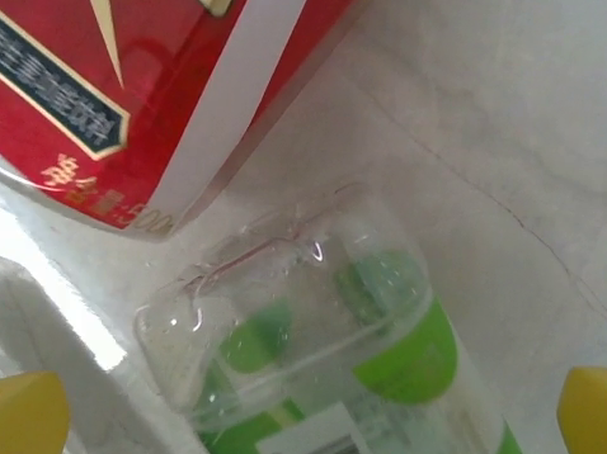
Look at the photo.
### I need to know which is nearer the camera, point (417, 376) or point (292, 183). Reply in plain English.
From the camera's viewpoint, the closer of point (417, 376) and point (292, 183) is point (417, 376).

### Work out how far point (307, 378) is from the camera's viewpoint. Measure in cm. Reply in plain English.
The estimated depth of point (307, 378) from the camera is 8.5 cm.

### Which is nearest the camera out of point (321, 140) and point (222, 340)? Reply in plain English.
Of the two, point (321, 140) and point (222, 340), the one nearest the camera is point (222, 340).

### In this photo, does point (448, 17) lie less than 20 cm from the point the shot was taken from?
Yes.

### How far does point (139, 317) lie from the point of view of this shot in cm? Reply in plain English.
The depth of point (139, 317) is 14.3 cm.

